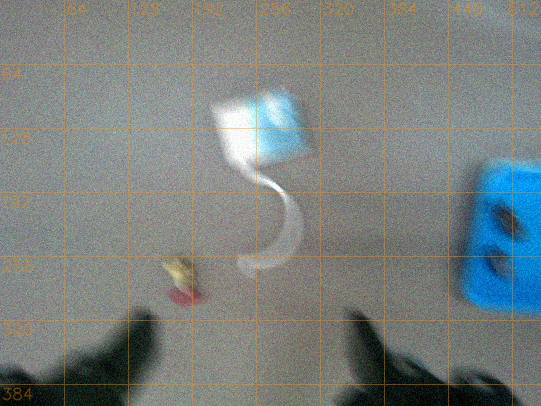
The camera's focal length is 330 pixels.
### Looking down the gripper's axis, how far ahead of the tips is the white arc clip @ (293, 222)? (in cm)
42.4 centimeters.

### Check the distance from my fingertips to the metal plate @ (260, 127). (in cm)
Around 43.3 centimeters, I'd say.

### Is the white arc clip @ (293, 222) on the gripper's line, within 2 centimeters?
Nope

